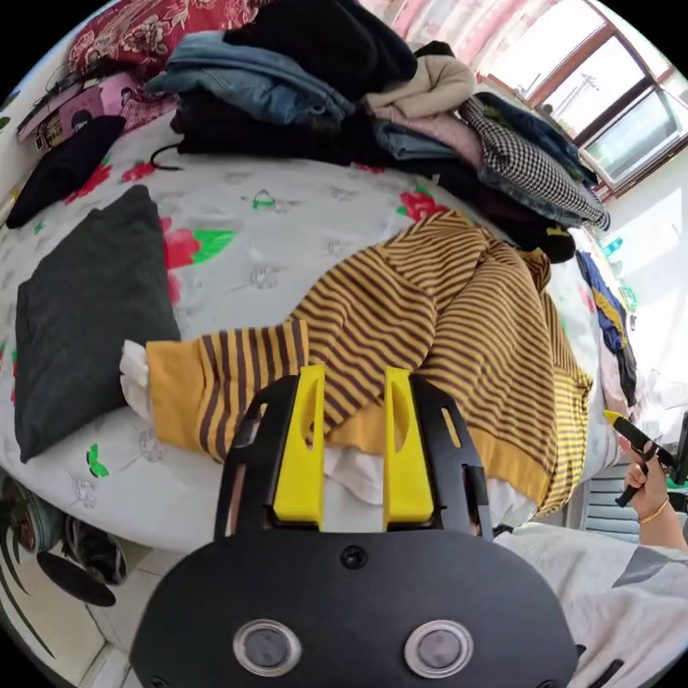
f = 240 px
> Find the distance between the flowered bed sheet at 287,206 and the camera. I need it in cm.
The depth of the flowered bed sheet at 287,206 is 36.8 cm.
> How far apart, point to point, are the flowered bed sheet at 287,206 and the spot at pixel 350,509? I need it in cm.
The direct distance between the flowered bed sheet at 287,206 and the spot at pixel 350,509 works out to 44.4 cm.
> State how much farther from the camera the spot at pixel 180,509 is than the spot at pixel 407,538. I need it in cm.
The depth of the spot at pixel 180,509 exceeds that of the spot at pixel 407,538 by 13.4 cm.
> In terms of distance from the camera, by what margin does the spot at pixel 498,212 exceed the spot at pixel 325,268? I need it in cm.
The front-to-back separation from the spot at pixel 325,268 back to the spot at pixel 498,212 is 17.1 cm.
